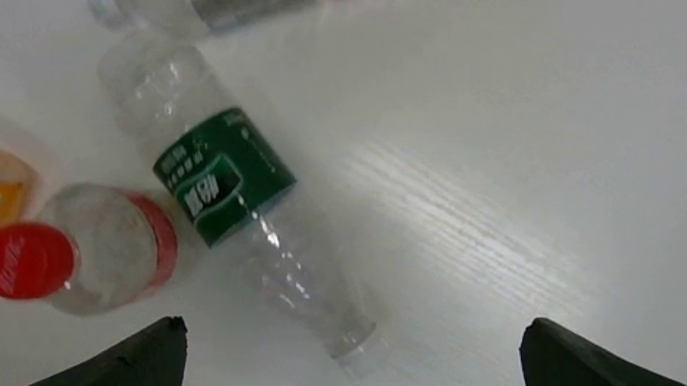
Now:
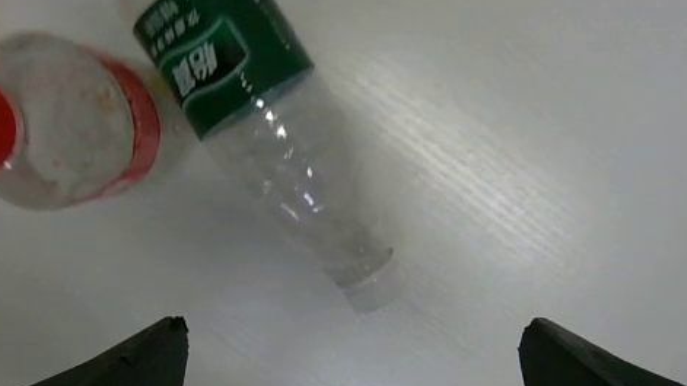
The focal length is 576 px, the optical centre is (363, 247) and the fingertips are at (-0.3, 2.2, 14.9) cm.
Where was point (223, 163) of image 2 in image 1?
[229, 265]
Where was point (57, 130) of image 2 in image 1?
[100, 254]
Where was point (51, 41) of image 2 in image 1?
[93, 188]
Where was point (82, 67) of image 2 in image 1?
[116, 205]
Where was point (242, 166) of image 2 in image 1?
[245, 266]
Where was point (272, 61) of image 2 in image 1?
[261, 183]
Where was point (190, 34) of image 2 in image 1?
[196, 169]
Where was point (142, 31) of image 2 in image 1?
[160, 170]
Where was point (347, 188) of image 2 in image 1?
[332, 274]
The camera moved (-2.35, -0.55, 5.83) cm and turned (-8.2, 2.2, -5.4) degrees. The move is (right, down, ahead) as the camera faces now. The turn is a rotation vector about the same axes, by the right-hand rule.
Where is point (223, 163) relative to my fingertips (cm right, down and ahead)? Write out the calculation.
Match in image 1: (229, 265)
Lens distortion: small
With the camera's turn undone = (229, 265) rotated by (8.2, -2.2, 5.4) degrees = (207, 168)
Parallax in x = 207 - 223 = -16 px
Pixels from centre = 207 - 363 = -156 px
Depth = (focal length * move right - pixels from centre * move ahead) / parallax = (576 * (-2.35) - (-156) * 5.83) / (-16) = (-1353.6 - (-909.48)) / (-16) = -444.12 / (-16) = 27.8 cm
Right of the camera = (x - centre x) * depth / focal length = (223 - 363) * 27.8 / 576 = -6.8 cm
Down from the camera = (y - centre y) * depth / focal length = (163 - 247) * 27.8 / 576 = -4.1 cm
From the fingertips = (right, down, depth) - fingertips = (-6.8, -4.1, 27.8) - (-0.3, 2.2, 14.9) = (-6.5, -6.3, 12.9) cm
Would closing now pinch that exact spot? no
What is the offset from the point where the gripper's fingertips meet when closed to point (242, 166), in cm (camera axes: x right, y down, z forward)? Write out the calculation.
Match in image 1: (245, 266)
Lens distortion: small
With the camera's turn undone = (245, 266) rotated by (8.2, -2.2, 5.4) degrees = (223, 171)
Parallax in x = 223 - 242 = -19 px
Pixels from centre = 223 - 363 = -140 px
Depth = (focal length * move right - pixels from centre * move ahead) / parallax = (576 * (-2.35) - (-140) * 5.83) / (-19) = (-1353.6 - (-816.2)) / (-19) = -537.4 / (-19) = 28.3 cm
Right of the camera = (x - centre x) * depth / focal length = (242 - 363) * 28.3 / 576 = -5.9 cm
Down from the camera = (y - centre y) * depth / focal length = (166 - 247) * 28.3 / 576 = -4.0 cm
From the fingertips = (right, down, depth) - fingertips = (-5.9, -4.0, 28.3) - (-0.3, 2.2, 14.9) = (-5.6, -6.2, 13.4) cm
Would closing now pinch that exact spot? no
